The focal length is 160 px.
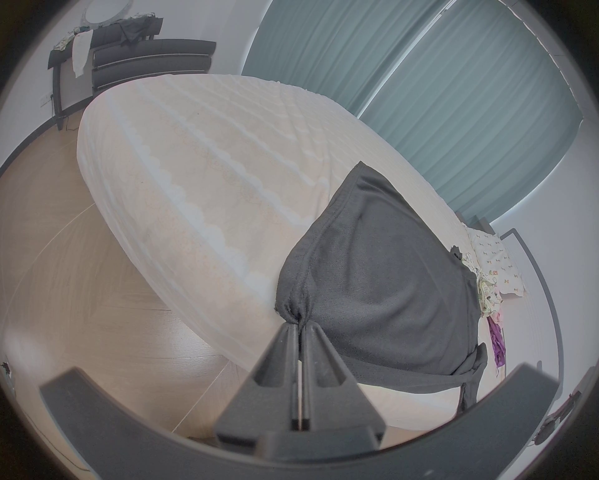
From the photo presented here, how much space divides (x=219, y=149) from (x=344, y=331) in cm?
24.2

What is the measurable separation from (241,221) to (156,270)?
0.11 meters

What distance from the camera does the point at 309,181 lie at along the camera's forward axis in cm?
21.9

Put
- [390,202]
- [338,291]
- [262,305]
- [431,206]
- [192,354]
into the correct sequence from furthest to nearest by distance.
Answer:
[431,206]
[192,354]
[390,202]
[338,291]
[262,305]

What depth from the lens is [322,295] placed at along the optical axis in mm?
131

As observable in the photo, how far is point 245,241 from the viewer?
0.438 ft

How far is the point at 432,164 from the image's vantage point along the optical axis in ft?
3.87

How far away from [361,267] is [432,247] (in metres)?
0.28

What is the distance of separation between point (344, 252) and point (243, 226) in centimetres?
10.6

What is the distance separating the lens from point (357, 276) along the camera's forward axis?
0.532 feet

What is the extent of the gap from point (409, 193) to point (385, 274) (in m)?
0.45

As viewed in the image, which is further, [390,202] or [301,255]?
[390,202]

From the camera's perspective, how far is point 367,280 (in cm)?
16.6

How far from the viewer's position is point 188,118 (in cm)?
18.1

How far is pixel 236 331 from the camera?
0.408 ft

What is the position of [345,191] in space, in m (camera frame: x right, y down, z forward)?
(0.070, -0.072, 0.232)

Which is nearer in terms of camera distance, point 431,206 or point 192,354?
point 192,354

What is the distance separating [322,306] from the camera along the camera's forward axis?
4.95 inches

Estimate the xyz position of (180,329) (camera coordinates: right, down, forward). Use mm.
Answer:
(-339, 258, 367)

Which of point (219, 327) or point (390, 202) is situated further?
point (390, 202)

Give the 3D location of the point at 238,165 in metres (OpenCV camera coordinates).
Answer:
(-0.071, -0.088, 0.175)

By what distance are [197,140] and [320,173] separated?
181 millimetres

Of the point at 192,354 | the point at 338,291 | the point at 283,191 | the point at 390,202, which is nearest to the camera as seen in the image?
the point at 338,291
